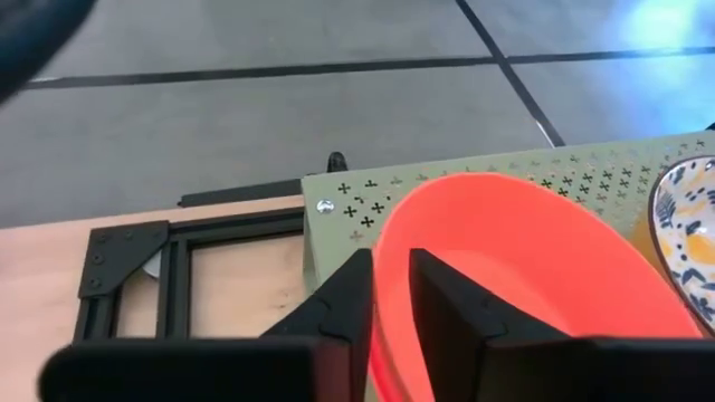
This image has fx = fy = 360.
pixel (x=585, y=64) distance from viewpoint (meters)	2.06
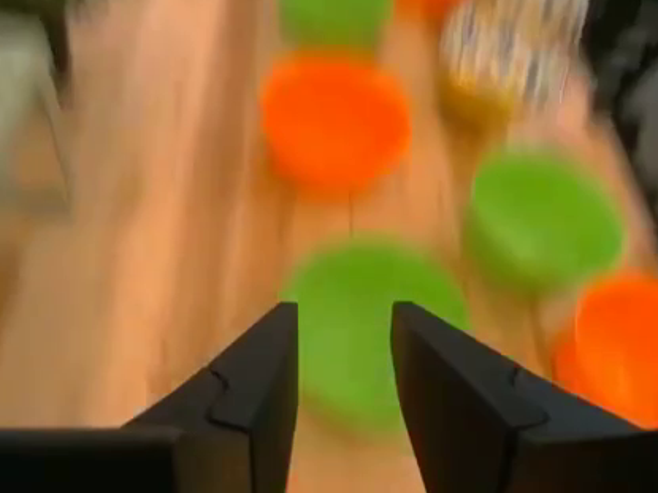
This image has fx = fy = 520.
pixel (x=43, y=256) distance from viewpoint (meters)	0.32
